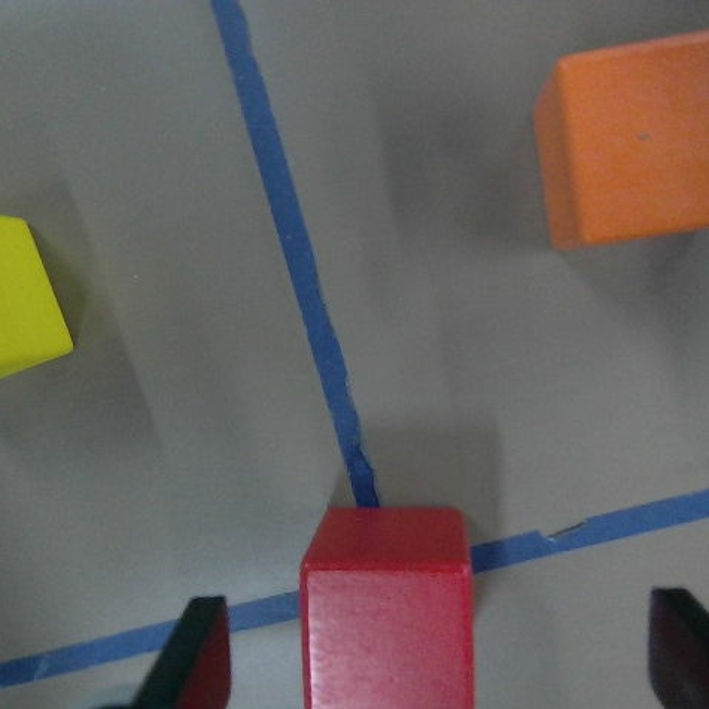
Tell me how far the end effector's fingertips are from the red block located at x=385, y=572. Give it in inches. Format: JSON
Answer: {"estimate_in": 1.6}
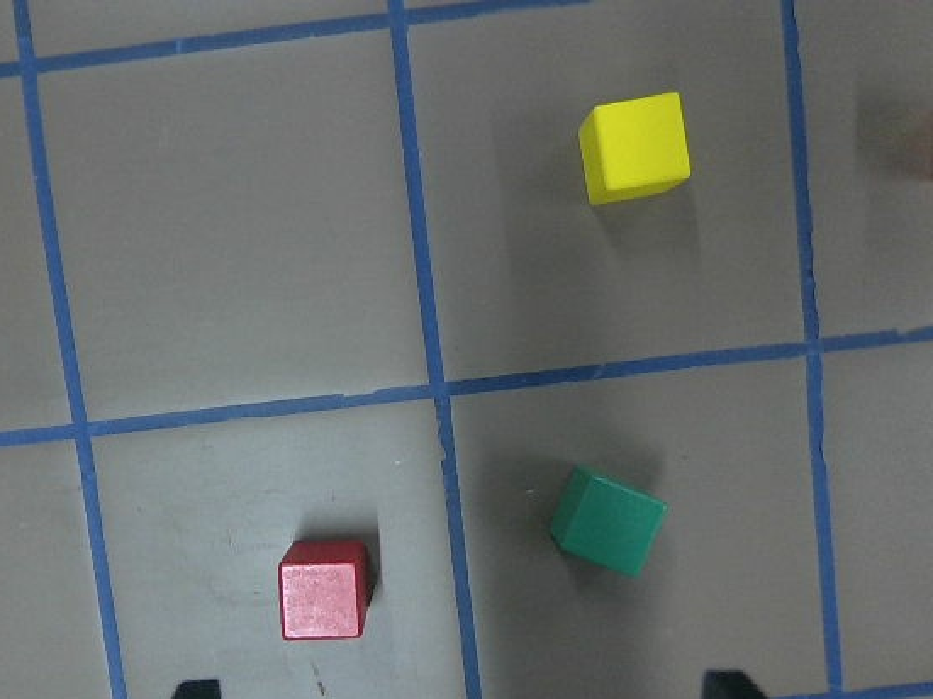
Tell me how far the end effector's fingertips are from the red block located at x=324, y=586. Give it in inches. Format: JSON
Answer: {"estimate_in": 12.5}
